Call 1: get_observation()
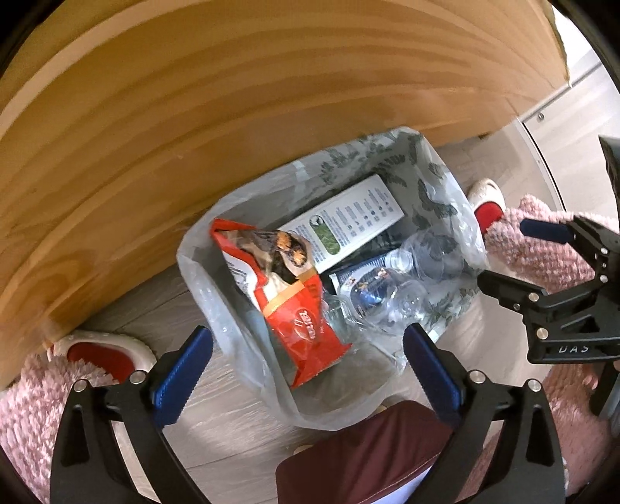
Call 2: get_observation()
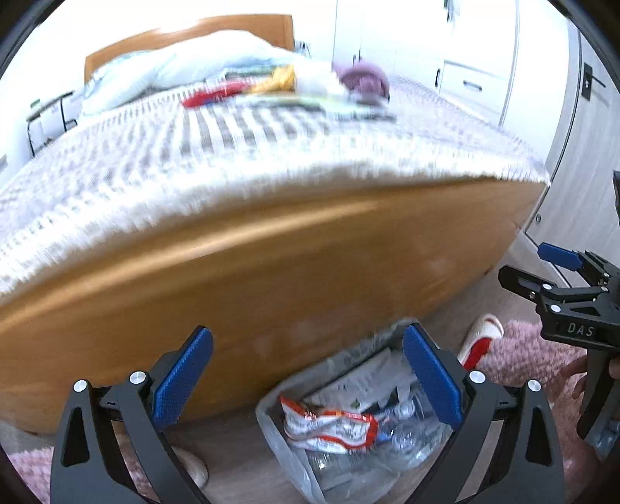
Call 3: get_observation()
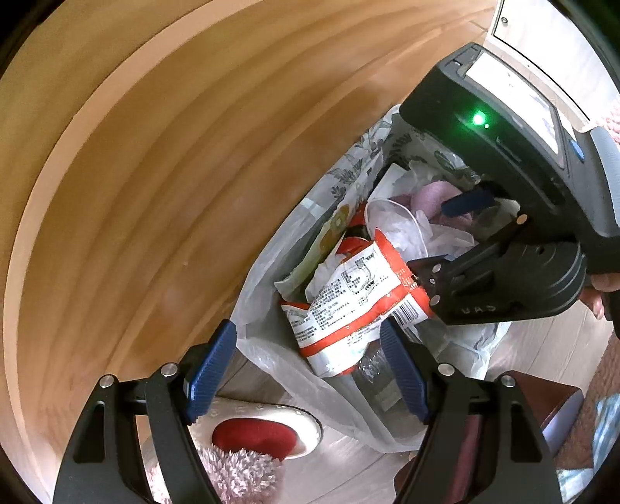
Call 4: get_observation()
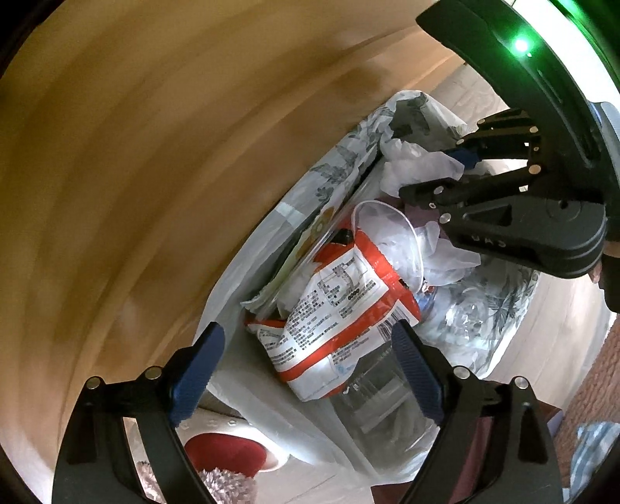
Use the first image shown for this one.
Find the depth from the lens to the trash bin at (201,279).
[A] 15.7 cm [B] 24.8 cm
A
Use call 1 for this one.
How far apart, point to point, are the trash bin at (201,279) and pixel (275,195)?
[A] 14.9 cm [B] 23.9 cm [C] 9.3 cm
C
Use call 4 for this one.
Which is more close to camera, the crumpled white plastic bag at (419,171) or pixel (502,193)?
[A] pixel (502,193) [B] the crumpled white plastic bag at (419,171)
A
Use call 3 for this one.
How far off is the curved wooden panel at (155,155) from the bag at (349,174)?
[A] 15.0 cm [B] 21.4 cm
A
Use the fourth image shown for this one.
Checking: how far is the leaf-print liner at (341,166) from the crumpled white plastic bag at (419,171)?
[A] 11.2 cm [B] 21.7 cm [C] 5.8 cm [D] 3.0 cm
C
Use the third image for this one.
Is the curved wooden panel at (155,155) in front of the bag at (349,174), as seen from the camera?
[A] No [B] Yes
B
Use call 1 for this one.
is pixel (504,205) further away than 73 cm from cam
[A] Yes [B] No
B
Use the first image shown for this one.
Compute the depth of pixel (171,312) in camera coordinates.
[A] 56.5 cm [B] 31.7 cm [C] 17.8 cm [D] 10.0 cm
B
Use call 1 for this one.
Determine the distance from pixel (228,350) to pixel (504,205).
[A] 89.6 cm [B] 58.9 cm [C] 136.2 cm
B
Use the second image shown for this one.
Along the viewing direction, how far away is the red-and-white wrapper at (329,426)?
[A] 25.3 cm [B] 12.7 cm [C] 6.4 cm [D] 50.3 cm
A
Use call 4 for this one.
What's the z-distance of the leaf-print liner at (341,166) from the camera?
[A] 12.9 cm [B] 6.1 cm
A
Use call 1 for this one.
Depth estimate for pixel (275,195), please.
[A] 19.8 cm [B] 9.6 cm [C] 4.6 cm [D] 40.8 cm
A
